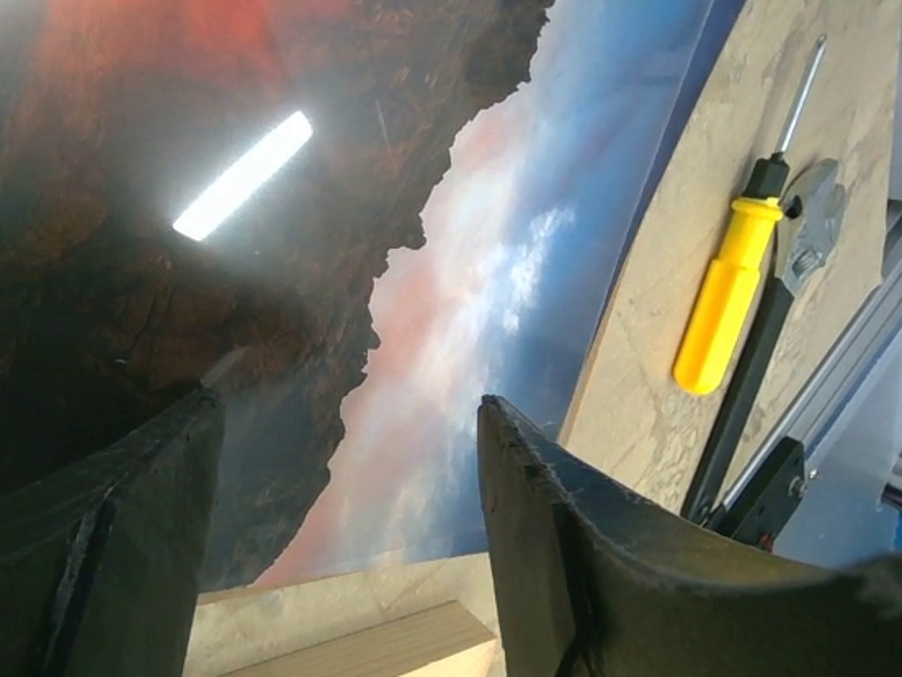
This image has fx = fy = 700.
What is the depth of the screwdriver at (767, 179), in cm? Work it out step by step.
Real size ≈ 15.3 cm
Edge pixels: (691, 393), (819, 37)
Apparent size = sqrt((819 - 691)^2 + (393 - 37)^2) = 378 px
Distance = focal length * real size / apparent size = 700 * 15.3 / 378 = 28.3 cm
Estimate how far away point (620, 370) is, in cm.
26.6
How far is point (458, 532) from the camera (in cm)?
22.7
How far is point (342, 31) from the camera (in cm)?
14.2
